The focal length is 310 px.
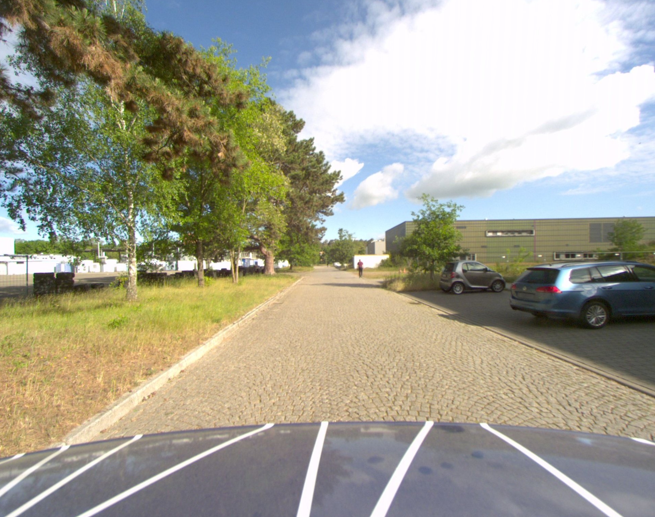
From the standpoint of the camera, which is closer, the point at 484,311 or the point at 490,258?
the point at 484,311

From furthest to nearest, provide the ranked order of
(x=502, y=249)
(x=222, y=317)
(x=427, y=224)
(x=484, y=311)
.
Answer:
(x=502, y=249) → (x=427, y=224) → (x=484, y=311) → (x=222, y=317)

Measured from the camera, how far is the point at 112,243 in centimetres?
1190

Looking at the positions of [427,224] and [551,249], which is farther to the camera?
[551,249]

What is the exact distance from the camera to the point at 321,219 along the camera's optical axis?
1225 inches

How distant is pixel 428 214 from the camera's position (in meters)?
18.4

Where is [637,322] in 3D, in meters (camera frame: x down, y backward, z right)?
(1.41, -6.78, 6.79)

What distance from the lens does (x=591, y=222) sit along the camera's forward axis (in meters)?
70.0

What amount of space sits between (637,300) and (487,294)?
300 inches

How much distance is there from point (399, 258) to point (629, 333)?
157 ft

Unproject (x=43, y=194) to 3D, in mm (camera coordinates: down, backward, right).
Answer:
(-1962, -9584, -8756)

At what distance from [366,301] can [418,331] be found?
5622 millimetres

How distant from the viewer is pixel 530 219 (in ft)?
229

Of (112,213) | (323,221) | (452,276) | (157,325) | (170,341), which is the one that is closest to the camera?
(170,341)

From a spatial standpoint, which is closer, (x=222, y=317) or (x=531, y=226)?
(x=222, y=317)

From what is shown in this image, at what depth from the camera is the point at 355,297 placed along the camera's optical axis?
1497 centimetres

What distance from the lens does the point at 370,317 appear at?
9.26 m

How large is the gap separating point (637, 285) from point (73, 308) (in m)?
15.1

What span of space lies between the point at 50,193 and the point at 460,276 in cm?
1518

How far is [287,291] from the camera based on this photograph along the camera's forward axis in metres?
18.6

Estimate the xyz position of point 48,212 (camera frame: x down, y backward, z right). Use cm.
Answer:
(-145, -974, -876)

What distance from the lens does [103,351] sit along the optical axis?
5.05 m

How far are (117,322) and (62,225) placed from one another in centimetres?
542
